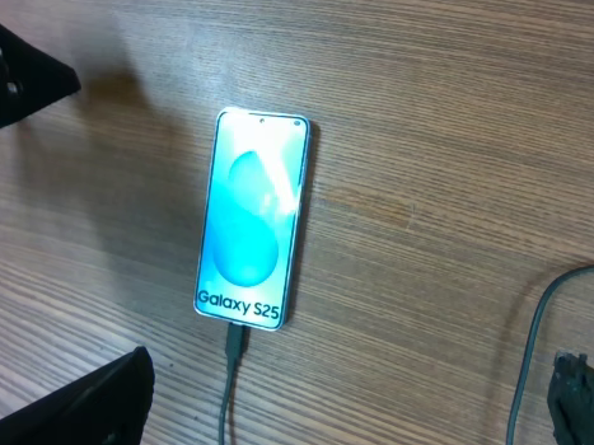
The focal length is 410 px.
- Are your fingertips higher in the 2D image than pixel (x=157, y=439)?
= yes
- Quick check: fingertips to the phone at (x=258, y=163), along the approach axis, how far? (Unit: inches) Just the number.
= 7.9
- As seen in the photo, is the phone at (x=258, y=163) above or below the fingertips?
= above
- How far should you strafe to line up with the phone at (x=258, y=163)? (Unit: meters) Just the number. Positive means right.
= -0.065
